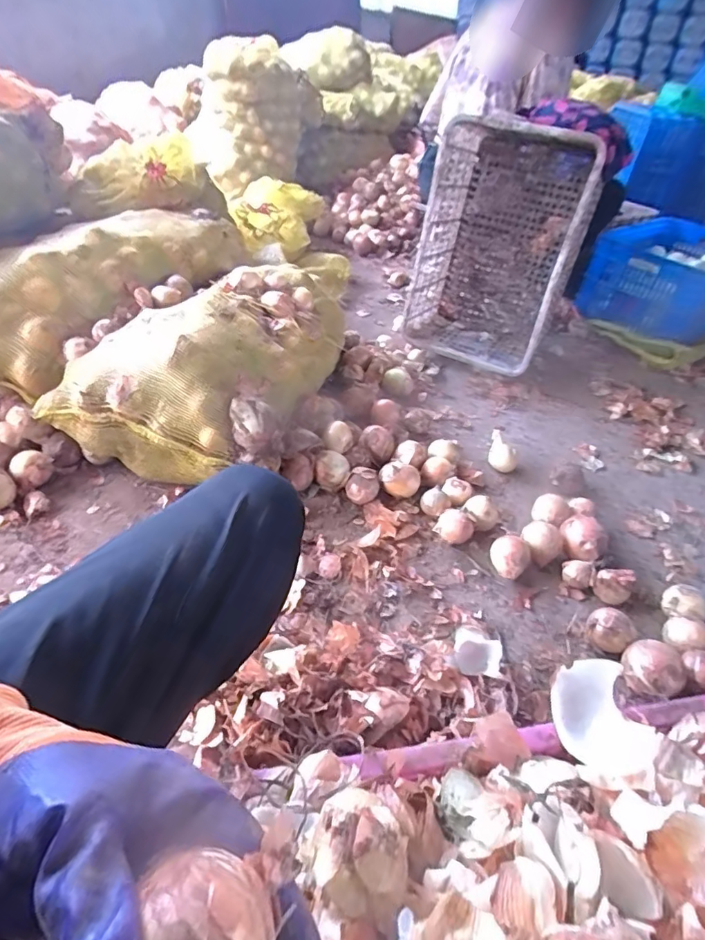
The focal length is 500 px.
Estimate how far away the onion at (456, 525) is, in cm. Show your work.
Endpoints: (438, 517), (471, 537)
Physical size ≈ 7.0 cm
Size in the image = √((471 − 438)² + (537 − 517)²) = 39 px
Distance from the camera = focal length × physical size / size in the image = 500 × 7.0 / 39 = 89.7 cm
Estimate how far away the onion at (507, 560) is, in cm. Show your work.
Endpoints: (509, 534), (510, 580)
Physical size ≈ 7.9 cm
Size in the image = √((510 − 509)² + (580 − 534)²) = 46 px
Distance from the camera = focal length × physical size / size in the image = 500 × 7.9 / 46 = 85.9 cm
